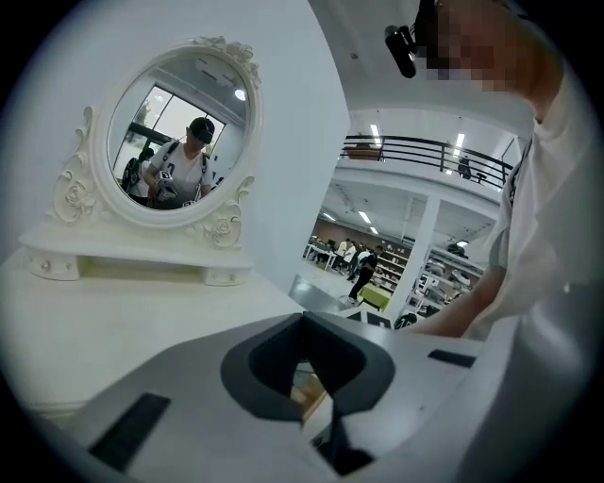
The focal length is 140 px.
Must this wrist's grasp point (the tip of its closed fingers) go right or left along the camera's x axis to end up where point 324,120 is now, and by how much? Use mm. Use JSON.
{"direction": "right", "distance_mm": 136}

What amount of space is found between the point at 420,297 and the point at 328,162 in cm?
260.5

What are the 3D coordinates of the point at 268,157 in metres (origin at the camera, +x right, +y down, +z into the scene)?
(-0.140, -0.368, 0.552)

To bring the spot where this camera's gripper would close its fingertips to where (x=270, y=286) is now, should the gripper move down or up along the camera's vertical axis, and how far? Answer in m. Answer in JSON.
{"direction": "down", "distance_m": 0.143}

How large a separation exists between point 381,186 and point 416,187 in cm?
64.2

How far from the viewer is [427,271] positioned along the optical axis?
6.123 ft

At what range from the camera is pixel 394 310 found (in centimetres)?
196.2

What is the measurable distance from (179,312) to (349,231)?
5105mm

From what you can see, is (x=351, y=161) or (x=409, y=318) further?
(x=351, y=161)

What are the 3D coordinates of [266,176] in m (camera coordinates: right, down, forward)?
(-0.152, -0.289, 0.586)

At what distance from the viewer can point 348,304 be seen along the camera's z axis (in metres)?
2.71

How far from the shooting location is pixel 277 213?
0.72 m

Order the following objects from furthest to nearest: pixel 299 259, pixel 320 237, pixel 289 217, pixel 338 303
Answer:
pixel 320 237 → pixel 338 303 → pixel 299 259 → pixel 289 217

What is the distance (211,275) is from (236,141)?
504mm

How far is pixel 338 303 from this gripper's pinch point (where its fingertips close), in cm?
281.3

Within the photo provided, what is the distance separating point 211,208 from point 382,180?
288.4 centimetres

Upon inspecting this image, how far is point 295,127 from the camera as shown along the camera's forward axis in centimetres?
59.5

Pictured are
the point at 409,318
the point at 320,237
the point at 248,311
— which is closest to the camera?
the point at 248,311

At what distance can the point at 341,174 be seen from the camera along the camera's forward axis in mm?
2903

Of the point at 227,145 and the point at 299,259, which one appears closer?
the point at 227,145

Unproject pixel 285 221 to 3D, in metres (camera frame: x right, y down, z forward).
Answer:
(-0.088, -0.119, 0.790)

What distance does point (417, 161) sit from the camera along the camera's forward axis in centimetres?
214.5

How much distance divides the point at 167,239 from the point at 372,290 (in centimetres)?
322.5

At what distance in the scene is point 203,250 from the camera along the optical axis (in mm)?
473

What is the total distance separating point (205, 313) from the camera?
0.996ft

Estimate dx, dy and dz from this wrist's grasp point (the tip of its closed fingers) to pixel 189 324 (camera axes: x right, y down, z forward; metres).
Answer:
(-0.259, 0.132, 0.136)

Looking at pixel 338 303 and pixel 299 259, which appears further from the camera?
pixel 338 303
